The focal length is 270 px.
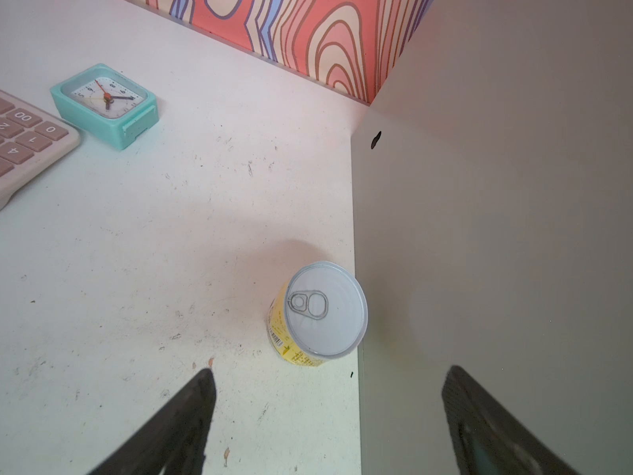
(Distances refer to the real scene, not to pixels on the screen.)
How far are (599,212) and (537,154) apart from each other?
0.144 ft

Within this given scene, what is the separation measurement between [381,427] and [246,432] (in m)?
0.109

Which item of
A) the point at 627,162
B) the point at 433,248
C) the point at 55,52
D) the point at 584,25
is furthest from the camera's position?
the point at 55,52

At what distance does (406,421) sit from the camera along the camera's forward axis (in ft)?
0.641

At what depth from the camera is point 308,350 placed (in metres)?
0.201

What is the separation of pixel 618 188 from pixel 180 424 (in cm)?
18.2

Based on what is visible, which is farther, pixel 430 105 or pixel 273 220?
pixel 273 220

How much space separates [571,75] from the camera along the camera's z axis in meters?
0.129

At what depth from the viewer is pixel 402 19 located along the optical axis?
405 millimetres

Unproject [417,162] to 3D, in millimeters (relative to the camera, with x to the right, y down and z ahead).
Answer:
(94, -65, 241)

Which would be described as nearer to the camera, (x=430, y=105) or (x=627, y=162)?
(x=627, y=162)

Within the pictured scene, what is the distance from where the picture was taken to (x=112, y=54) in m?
0.322

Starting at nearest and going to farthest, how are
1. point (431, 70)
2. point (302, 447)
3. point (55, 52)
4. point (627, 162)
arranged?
1. point (627, 162)
2. point (302, 447)
3. point (431, 70)
4. point (55, 52)

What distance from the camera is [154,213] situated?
0.262 metres

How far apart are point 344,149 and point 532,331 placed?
33.1cm

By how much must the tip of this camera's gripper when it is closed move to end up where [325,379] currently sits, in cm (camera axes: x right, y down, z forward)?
(0.5, 7.6, 15.8)

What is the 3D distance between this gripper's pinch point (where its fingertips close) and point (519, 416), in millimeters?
105

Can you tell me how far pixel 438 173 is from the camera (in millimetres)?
212

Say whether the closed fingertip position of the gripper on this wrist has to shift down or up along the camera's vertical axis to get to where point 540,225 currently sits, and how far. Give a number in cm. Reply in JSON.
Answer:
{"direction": "up", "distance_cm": 5.5}

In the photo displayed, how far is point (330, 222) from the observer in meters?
0.335

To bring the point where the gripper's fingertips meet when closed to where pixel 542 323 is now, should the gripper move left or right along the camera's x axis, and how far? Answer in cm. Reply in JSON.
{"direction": "right", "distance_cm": 10.5}

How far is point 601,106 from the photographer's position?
0.115 m

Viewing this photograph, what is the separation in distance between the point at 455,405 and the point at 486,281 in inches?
3.85

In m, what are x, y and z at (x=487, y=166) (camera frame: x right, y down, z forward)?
(0.112, -0.044, 0.168)

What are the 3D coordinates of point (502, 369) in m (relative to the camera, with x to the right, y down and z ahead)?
(0.099, 0.065, 0.137)

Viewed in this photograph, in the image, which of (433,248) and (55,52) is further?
(55,52)

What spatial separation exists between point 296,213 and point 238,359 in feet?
0.519
